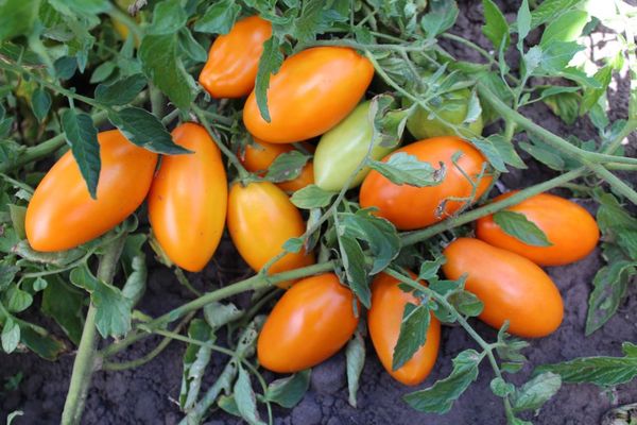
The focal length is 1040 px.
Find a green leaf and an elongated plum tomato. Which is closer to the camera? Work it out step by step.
Green leaf: at (83, 147), depth ~ 52.0 cm
Elongated plum tomato: at (189, 200), depth ~ 60.6 cm
Comparison: 52.0 < 60.6
Answer: green leaf
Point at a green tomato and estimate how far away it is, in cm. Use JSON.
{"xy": [346, 151], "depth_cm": 62.1}
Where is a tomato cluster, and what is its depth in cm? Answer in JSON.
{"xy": [276, 217], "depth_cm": 62.9}
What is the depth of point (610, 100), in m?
0.698
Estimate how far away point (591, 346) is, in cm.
65.4
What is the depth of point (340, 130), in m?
0.631
